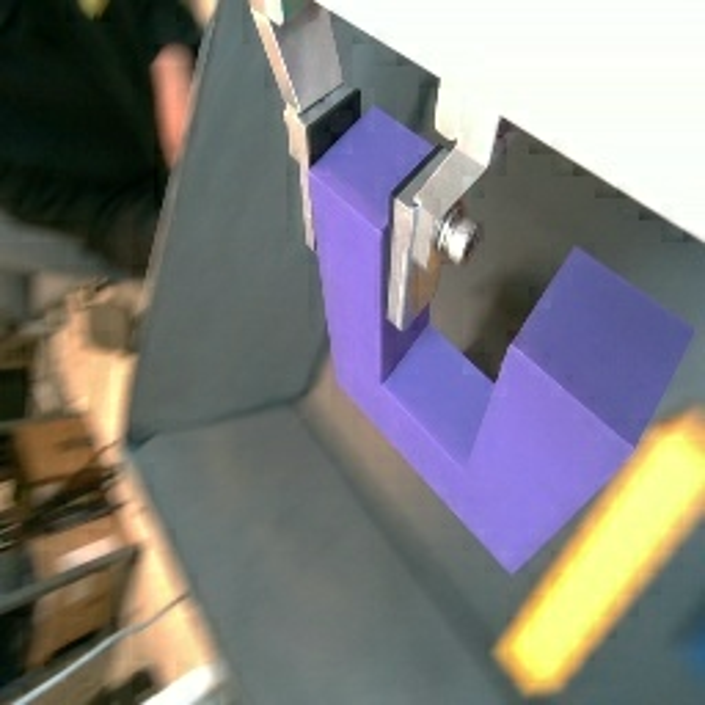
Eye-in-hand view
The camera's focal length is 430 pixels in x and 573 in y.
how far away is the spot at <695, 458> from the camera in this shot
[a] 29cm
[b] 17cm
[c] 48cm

[a] 29cm

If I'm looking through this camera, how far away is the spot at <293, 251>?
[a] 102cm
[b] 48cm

[b] 48cm

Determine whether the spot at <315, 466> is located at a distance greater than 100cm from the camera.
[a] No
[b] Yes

[a] No

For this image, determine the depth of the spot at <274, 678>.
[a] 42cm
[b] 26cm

[a] 42cm

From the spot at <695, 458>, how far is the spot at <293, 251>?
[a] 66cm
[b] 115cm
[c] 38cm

[c] 38cm

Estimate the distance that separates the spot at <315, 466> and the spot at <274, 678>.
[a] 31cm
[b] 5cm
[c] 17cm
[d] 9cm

[c] 17cm

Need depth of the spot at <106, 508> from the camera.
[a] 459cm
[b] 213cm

[b] 213cm

